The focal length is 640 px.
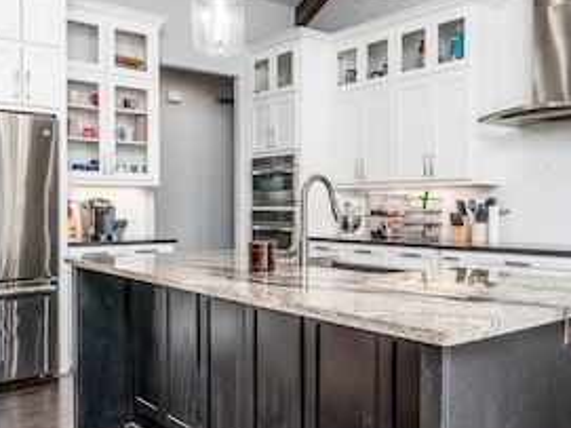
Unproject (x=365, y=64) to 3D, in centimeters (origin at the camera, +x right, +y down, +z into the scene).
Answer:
(74, -135, 570)

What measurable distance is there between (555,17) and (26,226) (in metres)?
3.86

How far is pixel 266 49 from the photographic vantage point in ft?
20.8

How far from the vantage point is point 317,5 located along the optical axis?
6.65 m

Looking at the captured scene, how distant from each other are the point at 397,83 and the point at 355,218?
1.34m

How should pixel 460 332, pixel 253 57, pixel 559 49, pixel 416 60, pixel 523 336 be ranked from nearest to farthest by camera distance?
pixel 460 332, pixel 523 336, pixel 559 49, pixel 416 60, pixel 253 57

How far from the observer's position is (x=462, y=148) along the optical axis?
4.81m

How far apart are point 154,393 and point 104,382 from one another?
354 mm

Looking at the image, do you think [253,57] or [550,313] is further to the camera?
[253,57]

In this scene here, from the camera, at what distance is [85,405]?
341 cm

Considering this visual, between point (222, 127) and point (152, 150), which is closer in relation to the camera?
point (152, 150)

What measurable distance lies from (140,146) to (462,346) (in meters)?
4.58

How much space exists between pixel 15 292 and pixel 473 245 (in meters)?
3.12

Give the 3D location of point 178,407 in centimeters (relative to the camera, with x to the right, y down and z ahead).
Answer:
(-48, 89, 303)

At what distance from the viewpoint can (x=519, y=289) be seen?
1941 mm

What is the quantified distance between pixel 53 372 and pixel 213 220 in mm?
3220

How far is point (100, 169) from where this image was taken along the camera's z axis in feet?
17.5

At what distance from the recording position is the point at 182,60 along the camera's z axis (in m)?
6.14

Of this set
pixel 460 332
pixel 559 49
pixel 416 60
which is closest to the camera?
pixel 460 332

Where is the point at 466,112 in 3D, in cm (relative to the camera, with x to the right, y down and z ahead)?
(140, -78, 476)

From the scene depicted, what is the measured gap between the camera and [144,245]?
5.25m

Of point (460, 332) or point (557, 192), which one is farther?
point (557, 192)

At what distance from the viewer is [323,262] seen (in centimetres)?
304
